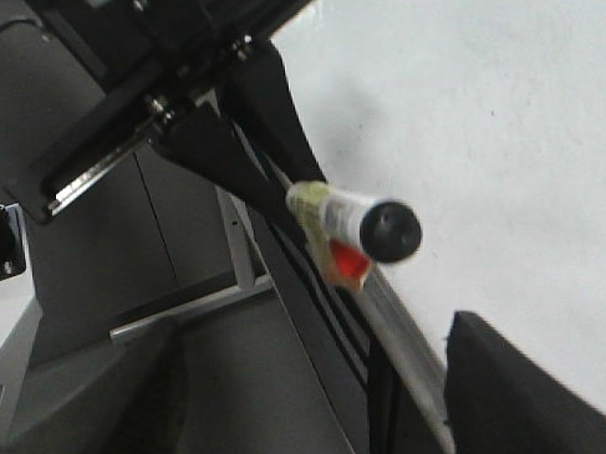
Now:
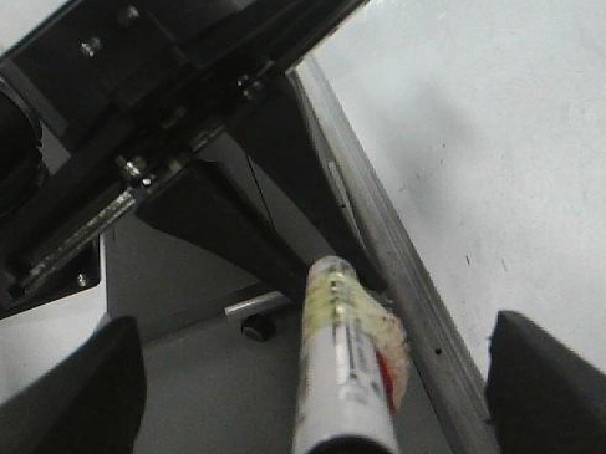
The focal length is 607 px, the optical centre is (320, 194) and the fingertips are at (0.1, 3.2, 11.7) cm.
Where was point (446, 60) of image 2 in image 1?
[359, 61]
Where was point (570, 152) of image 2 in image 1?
[457, 122]
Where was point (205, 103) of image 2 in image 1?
[204, 63]
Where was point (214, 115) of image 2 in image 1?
[206, 75]
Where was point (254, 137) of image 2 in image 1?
[248, 87]
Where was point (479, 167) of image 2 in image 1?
[390, 140]
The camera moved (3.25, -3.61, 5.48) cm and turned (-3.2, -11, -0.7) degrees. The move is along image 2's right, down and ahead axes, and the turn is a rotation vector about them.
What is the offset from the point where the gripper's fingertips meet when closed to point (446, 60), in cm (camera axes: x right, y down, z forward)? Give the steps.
In image 1: (359, 61)
Lens distortion: small
With the camera's turn undone = (359, 61) rotated by (3.2, 11, 0.7) degrees = (482, 21)
Parallax in y = 21 - 60 = -39 px
Pixels from centre = 21 - 194 = -173 px
Depth = (focal length × move down - pixels from centre × move ahead) / parallax = (607 × (-3.61) - (-173) × 5.48) / (-39) = (-2191.27 - (-948.04)) / (-39) = -1243.23 / (-39) = 31.9 cm
Right of the camera = (x - centre x) × depth / focal length = (446 - 320) × 31.9 / 607 = 6.6 cm
Down from the camera = (y - centre y) × depth / focal length = (60 - 194) × 31.9 / 607 = -7.0 cm
Offset = (right, down, depth) - fingertips = (6.6, -7.0, 31.9) - (0.1, 3.2, 11.7) = (6.5, -10.2, 20.2) cm
Would closing now pinch that exact spot? no
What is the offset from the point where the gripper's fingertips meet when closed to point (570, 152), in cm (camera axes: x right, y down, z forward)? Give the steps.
In image 1: (457, 122)
Lens distortion: small
With the camera's turn undone = (457, 122) rotated by (3.2, 11, 0.7) degrees = (590, 84)
Parallax in y = 84 - 152 = -68 px
Pixels from centre = 84 - 194 = -110 px
Depth = (focal length × move down - pixels from centre × move ahead) / parallax = (607 × (-3.61) - (-110) × 5.48) / (-68) = (-2191.27 - (-602.8)) / (-68) = -1588.47 / (-68) = 23.4 cm
Right of the camera = (x - centre x) × depth / focal length = (570 - 320) × 23.4 / 607 = 9.6 cm
Down from the camera = (y - centre y) × depth / focal length = (152 - 194) × 23.4 / 607 = -1.6 cm
Offset = (right, down, depth) - fingertips = (9.6, -1.6, 23.4) - (0.1, 3.2, 11.7) = (9.5, -4.8, 11.7) cm
Would closing now pinch that exact spot? no
